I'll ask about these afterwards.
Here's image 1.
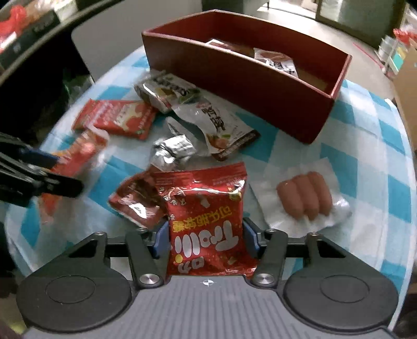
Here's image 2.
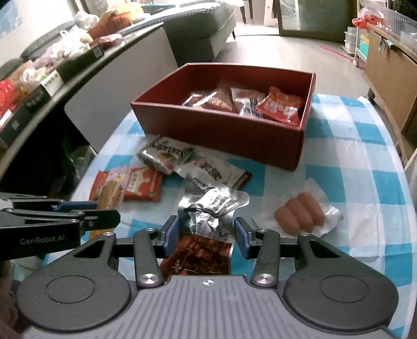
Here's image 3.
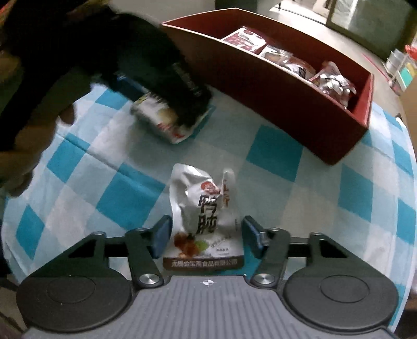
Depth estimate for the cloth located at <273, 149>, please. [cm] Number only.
19.4
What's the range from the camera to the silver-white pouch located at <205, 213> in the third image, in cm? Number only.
13.1
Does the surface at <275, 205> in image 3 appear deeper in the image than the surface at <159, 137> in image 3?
No
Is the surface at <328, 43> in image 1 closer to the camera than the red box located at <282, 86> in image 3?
No
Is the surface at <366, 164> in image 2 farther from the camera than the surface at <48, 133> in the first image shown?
No
